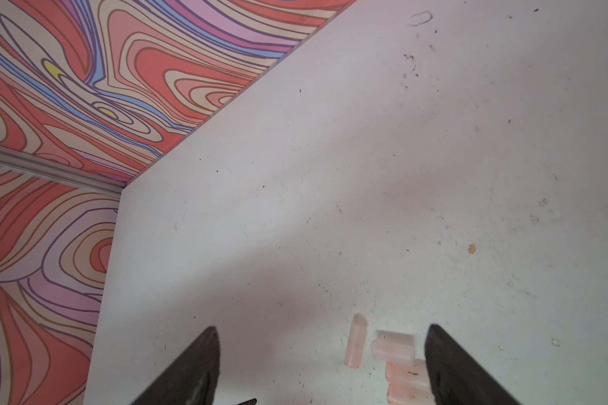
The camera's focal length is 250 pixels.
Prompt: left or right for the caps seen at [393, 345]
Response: right

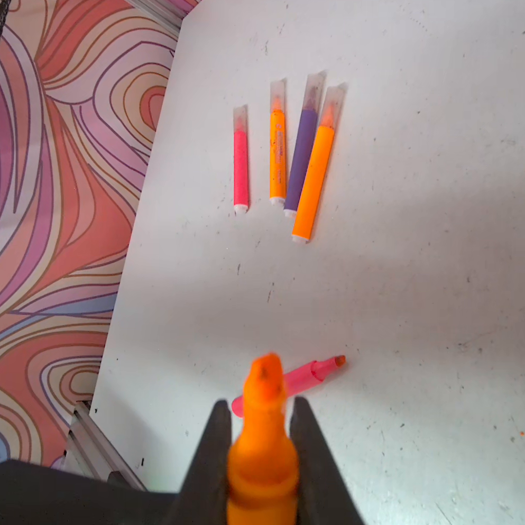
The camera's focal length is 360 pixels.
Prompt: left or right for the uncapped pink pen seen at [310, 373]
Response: right

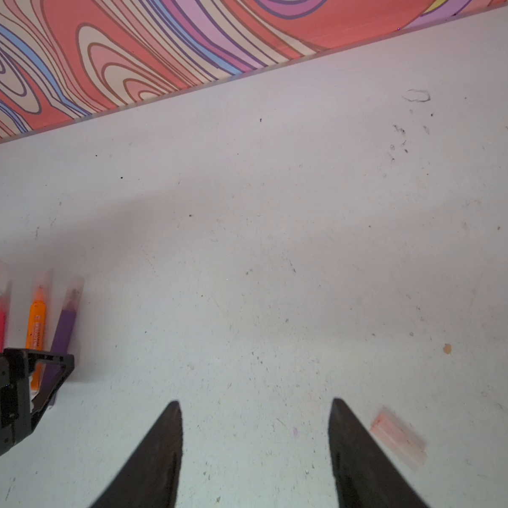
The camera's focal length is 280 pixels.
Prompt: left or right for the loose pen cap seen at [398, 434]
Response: right

